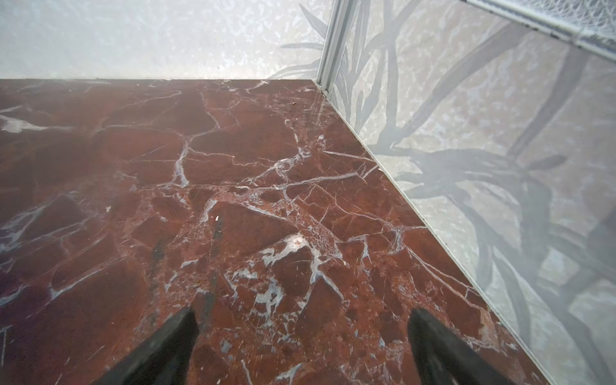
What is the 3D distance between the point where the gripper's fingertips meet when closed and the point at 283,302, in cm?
10.9

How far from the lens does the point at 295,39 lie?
0.436 m

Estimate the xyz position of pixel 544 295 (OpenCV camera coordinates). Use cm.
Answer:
(27.2, 10.6, 24.0)

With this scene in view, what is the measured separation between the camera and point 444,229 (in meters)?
0.328

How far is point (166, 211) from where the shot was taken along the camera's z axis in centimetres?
22.4

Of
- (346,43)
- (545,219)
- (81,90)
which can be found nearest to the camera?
(545,219)

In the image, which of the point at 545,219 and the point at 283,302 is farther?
the point at 545,219

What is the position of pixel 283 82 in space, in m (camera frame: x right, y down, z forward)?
(-0.033, -0.210, 0.436)

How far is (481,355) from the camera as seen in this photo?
200 millimetres

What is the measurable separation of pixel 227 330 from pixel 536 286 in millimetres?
334

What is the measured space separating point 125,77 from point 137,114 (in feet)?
0.430

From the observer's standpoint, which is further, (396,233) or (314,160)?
(314,160)

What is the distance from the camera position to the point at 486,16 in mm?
244

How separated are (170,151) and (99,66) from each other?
8.87 inches

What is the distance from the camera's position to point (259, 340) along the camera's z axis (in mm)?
174

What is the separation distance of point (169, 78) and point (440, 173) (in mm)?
485

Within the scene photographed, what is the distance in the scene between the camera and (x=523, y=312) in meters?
0.259

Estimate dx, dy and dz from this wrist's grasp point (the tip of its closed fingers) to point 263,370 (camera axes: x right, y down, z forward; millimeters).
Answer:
(-26, 74, 69)

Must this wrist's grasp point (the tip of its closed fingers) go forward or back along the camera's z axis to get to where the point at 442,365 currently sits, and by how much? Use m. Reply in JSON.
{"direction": "back", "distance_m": 0.021}

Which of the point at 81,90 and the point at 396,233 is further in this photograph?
the point at 81,90

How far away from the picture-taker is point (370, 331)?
0.635 ft

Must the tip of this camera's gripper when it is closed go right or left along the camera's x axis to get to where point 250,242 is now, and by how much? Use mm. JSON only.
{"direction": "left", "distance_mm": 50}

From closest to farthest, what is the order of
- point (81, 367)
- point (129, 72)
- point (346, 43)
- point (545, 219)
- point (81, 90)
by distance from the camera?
1. point (81, 367)
2. point (545, 219)
3. point (81, 90)
4. point (129, 72)
5. point (346, 43)

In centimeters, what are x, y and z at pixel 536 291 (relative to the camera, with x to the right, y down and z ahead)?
(26.9, 10.4, 24.5)

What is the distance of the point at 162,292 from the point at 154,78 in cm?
37.1

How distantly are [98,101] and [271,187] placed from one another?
0.270 metres

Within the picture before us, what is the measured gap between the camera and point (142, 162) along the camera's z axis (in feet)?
0.832
